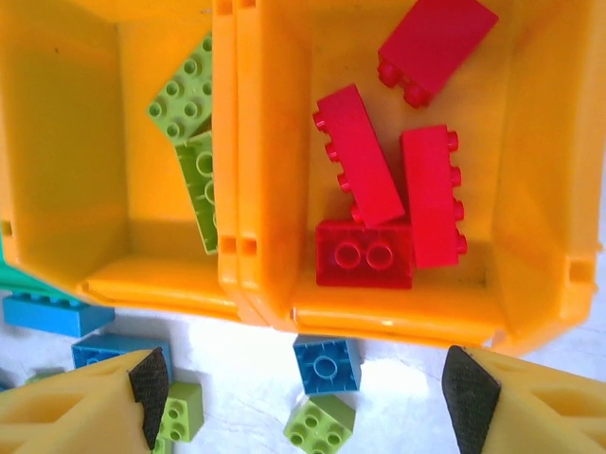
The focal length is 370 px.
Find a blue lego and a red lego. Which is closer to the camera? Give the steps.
Blue lego: at (329, 359), depth ~ 21.3 cm
Red lego: at (438, 33), depth ~ 15.7 cm
Comparison: 15.7 < 21.3
Answer: red lego
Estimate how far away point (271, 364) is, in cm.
24.2
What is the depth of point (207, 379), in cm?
25.6
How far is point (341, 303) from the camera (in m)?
0.179
